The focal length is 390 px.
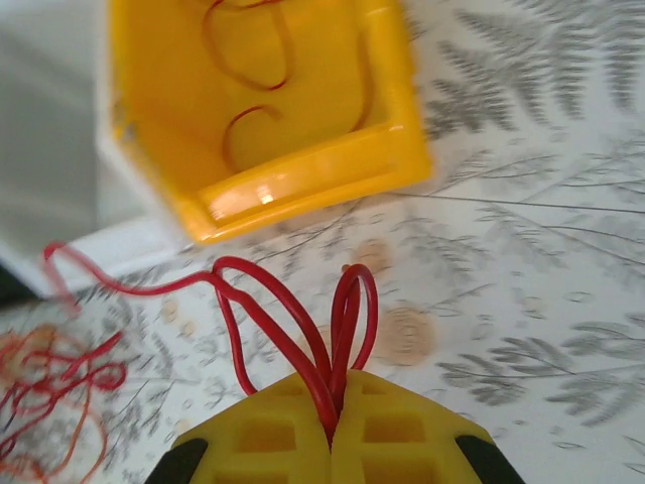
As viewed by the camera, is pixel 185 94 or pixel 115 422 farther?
pixel 115 422

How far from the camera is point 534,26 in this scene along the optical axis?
0.593 ft

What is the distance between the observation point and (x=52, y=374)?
10.65 inches

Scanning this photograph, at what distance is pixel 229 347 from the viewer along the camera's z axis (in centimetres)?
21.7

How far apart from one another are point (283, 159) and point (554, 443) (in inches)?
6.15

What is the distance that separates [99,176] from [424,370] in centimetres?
25.8

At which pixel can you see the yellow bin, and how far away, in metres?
(302, 187), 0.174 metres

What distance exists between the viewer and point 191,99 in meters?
0.208

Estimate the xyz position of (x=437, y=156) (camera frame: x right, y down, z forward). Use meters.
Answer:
(0.054, -0.041, 0.189)

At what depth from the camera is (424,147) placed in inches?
6.11

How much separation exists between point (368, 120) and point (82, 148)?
0.211m

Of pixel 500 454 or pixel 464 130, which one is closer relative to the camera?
pixel 500 454

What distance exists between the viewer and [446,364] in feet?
0.560

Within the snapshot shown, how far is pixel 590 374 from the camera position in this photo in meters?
0.149

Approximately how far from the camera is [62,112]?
27.3cm

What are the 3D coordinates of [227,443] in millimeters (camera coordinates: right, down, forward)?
(-16, 32, 62)

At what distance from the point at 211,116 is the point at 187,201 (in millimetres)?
65

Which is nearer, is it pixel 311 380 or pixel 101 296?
pixel 311 380
